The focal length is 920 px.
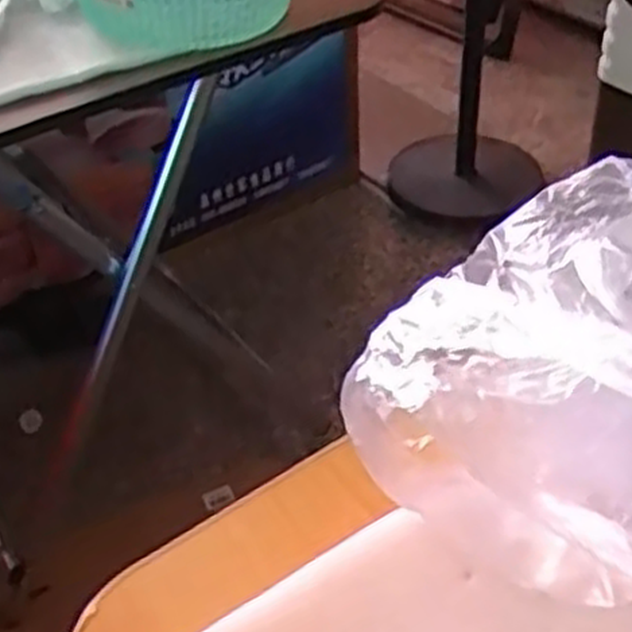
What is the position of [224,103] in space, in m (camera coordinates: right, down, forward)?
(-0.149, -0.347, 1.472)

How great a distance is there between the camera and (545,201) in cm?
38.3

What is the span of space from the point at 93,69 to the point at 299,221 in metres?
1.01

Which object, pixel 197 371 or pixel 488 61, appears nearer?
pixel 197 371

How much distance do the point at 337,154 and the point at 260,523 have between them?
1343 mm

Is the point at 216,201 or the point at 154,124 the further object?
the point at 216,201

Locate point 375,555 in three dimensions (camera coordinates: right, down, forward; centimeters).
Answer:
(2.3, 9.5, 36.9)

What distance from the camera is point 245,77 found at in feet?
4.82

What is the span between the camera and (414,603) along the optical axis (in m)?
0.36

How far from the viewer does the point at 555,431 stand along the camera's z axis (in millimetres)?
297

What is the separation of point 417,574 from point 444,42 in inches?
79.91

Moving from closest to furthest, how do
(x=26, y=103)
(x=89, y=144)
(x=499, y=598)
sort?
(x=499, y=598), (x=26, y=103), (x=89, y=144)

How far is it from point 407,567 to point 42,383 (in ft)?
3.61

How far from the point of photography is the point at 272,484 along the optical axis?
42.4cm

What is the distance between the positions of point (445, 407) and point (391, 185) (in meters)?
1.59

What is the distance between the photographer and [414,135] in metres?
1.80

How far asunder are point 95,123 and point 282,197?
472 mm

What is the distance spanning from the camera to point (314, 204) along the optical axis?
69.57 inches

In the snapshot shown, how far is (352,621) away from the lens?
0.35 meters

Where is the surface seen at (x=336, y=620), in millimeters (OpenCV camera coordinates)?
(8, 115, 353)

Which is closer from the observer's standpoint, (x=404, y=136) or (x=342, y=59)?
(x=342, y=59)

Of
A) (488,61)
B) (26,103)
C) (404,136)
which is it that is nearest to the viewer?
(26,103)

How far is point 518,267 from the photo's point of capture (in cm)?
37.5
